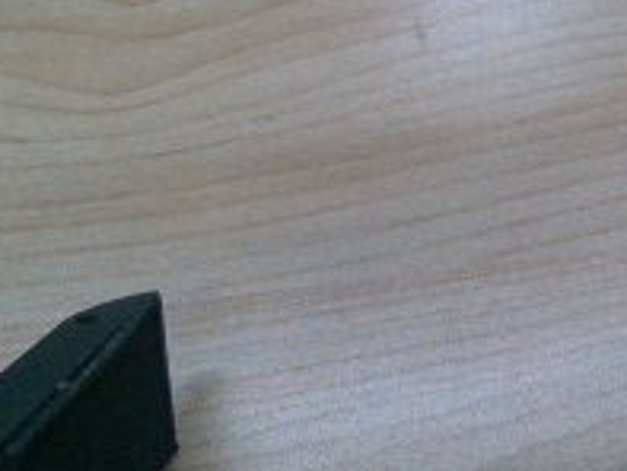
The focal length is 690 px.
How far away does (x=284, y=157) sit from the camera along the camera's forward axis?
129 mm

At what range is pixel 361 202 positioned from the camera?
0.122m

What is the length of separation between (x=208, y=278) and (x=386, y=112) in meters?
0.046

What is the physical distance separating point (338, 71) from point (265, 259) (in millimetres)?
44

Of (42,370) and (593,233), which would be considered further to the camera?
(593,233)

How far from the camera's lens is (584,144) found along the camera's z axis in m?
0.124

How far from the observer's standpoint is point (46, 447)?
6.6cm

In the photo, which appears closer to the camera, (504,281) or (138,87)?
(504,281)

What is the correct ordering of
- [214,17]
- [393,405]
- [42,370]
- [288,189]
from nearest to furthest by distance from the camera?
1. [42,370]
2. [393,405]
3. [288,189]
4. [214,17]

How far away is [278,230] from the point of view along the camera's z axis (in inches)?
4.76

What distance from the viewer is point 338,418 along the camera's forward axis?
10.2 cm

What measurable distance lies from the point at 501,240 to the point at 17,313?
81 mm

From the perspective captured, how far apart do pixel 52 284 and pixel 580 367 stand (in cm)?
8.7

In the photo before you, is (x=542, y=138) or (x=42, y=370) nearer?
(x=42, y=370)

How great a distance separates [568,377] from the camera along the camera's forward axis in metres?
0.101

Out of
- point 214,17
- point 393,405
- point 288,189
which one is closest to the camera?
point 393,405

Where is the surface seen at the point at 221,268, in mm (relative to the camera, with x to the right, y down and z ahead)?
(-15, 6, 118)

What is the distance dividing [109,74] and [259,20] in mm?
32

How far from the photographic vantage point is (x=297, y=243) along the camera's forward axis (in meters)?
0.119

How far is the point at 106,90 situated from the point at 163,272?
44 millimetres

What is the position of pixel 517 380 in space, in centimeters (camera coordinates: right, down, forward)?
(3.1, 2.2, 10.2)

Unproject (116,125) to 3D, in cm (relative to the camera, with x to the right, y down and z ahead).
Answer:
(-3.6, -2.0, 13.7)

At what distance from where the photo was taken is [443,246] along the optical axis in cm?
11.6
